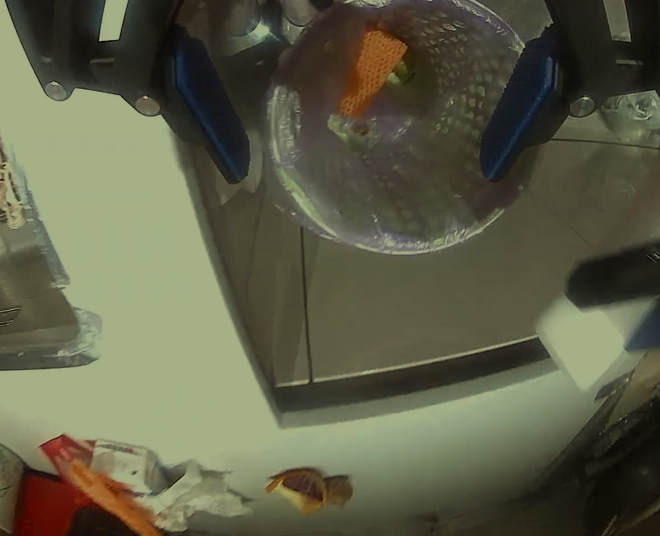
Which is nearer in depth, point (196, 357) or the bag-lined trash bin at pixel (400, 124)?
point (196, 357)

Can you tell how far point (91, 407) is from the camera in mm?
247

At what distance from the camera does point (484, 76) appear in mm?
321

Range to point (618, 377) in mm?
326

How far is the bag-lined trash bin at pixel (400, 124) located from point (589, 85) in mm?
478

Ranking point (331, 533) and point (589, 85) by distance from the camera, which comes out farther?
point (331, 533)

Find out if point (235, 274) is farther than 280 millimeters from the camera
No

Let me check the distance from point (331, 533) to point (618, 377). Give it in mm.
590

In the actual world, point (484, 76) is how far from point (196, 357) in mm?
384

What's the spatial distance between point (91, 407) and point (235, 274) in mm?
199

